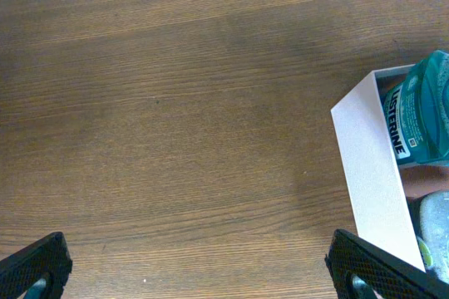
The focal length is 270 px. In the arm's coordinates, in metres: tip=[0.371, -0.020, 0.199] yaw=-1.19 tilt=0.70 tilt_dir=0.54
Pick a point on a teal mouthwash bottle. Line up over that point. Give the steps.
Teal mouthwash bottle: pixel (425, 104)
Where the gripper would land: (223, 224)
Error right in the picture: about 0.140 m
Error up in the picture: about 0.083 m
Picture right, in the arm's axes = (cos(yaw), sin(yaw)) = (cos(-1.19), sin(-1.19)) = (0.372, -0.928)
Picture up, in the arm's axes = (-sin(yaw), cos(yaw)) = (0.928, 0.372)
Move = error right * picture right + error up * picture up = 0.140 * (0.372, -0.928) + 0.083 * (0.928, 0.372) = (0.129, -0.099) m
New position = tip + move = (0.371, -0.020) + (0.129, -0.099) = (0.500, -0.119) m
Distance to move = sqrt(0.129^2 + (-0.099)^2) = 0.163 m
Lined up before moving (within 0.02 m)? 0.163 >= 0.02, so no
